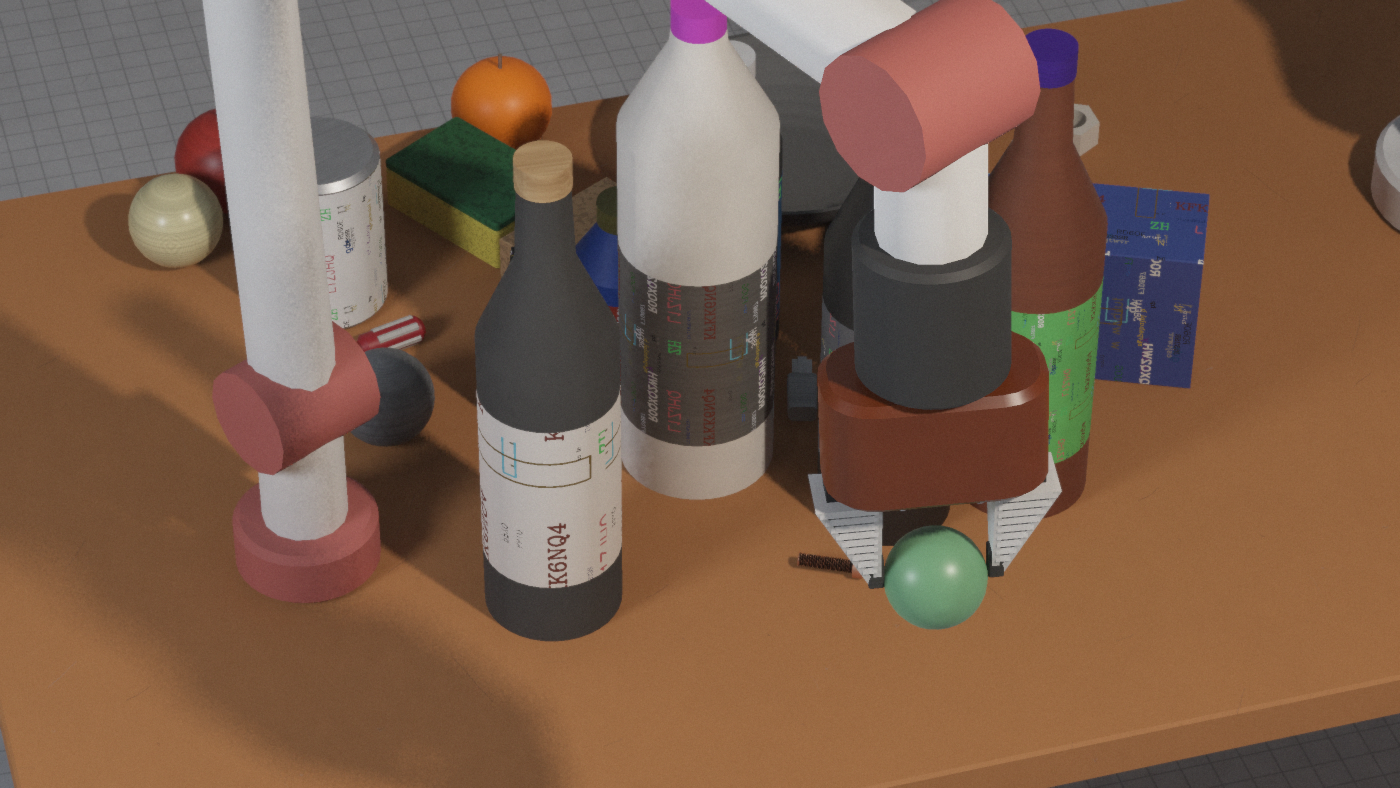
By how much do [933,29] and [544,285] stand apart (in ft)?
1.602

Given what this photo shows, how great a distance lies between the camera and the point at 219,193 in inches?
99.16

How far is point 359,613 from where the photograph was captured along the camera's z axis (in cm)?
228.0

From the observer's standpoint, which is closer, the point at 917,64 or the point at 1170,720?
the point at 917,64

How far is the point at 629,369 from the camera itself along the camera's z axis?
2.318 metres

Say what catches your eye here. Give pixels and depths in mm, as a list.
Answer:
- ball (935,577): 1828 mm

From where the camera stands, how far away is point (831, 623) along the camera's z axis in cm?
227.5

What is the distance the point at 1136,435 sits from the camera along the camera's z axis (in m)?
2.397

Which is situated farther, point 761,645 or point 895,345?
point 761,645

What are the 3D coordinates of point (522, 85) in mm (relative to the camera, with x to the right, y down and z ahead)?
(-110, -191, 2565)

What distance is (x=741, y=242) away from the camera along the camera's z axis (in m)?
2.242

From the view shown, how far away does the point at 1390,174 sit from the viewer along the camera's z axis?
253.3cm

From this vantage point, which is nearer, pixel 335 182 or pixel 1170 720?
pixel 1170 720

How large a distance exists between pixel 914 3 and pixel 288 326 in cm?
168.9

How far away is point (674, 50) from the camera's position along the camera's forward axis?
2.194 meters

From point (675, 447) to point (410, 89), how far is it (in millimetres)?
1405

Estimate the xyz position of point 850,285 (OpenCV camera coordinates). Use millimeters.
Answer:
(80, -58, 2214)

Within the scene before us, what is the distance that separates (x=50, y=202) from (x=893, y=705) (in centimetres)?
66.9
